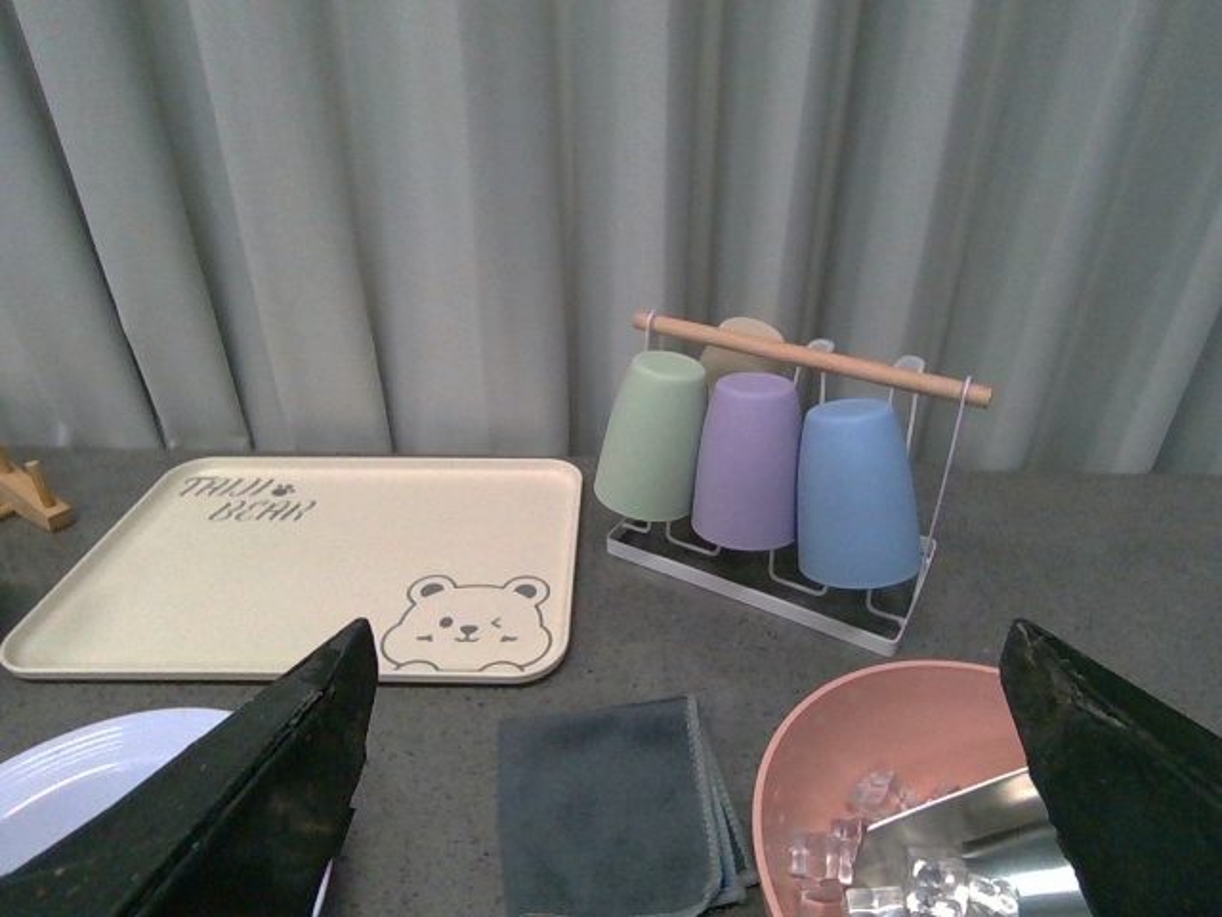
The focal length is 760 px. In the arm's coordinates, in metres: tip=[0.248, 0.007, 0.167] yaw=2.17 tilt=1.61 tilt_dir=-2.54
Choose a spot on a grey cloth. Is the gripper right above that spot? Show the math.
Grey cloth: pixel (621, 826)
Where the gripper would land: below the picture
Gap right in the picture ≈ -0.010 m
Gap up in the picture ≈ 0.185 m
Picture right, in the arm's axes = (cos(yaw), sin(yaw)) = (cos(2.17), sin(2.17)) = (-0.564, 0.826)
Picture up, in the arm's axes = (-sin(yaw), cos(yaw)) = (-0.826, -0.564)
Move = gap right * picture right + gap up * picture up = -0.010 * (-0.564, 0.826) + 0.185 * (-0.826, -0.564) = (-0.147, -0.113) m
New position = tip + move = (0.248, 0.007) + (-0.147, -0.113) = (0.101, -0.106) m
Distance to move = sqrt((-0.147)^2 + (-0.113)^2) = 0.185 m
Lined up (within 0.02 m)? 0.185 >= 0.02, so no
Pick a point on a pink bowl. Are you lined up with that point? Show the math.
Pink bowl: pixel (927, 721)
Where the gripper would land: below the picture
Gap right in the picture ≈ 0.144 m
Gap up in the picture ≈ 0.201 m
Picture right, in the arm's axes = (cos(yaw), sin(yaw)) = (cos(2.17), sin(2.17)) = (-0.564, 0.826)
Picture up, in the arm's axes = (-sin(yaw), cos(yaw)) = (-0.826, -0.564)
Move = gap right * picture right + gap up * picture up = 0.144 * (-0.564, 0.826) + 0.201 * (-0.826, -0.564) = (-0.247, 0.006) m
New position = tip + move = (0.248, 0.007) + (-0.247, 0.006) = (0.001, 0.013) m
Distance to move = sqrt((-0.247)^2 + 0.006^2) = 0.247 m
Lined up (within 0.02 m)? 0.247 >= 0.02, so no
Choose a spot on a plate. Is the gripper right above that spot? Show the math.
Plate: pixel (69, 778)
Where the gripper would land: below the picture
Gap right in the picture ≈ -0.302 m
Gap up in the picture ≈ 0.196 m
Picture right, in the arm's axes = (cos(yaw), sin(yaw)) = (cos(2.17), sin(2.17)) = (-0.564, 0.826)
Picture up, in the arm's axes = (-sin(yaw), cos(yaw)) = (-0.826, -0.564)
Move = gap right * picture right + gap up * picture up = -0.302 * (-0.564, 0.826) + 0.196 * (-0.826, -0.564) = (0.008, -0.360) m
New position = tip + move = (0.248, 0.007) + (0.008, -0.360) = (0.256, -0.353) m
Distance to move = sqrt(0.008^2 + (-0.360)^2) = 0.360 m
Lined up (within 0.02 m)? 0.360 >= 0.02, so no
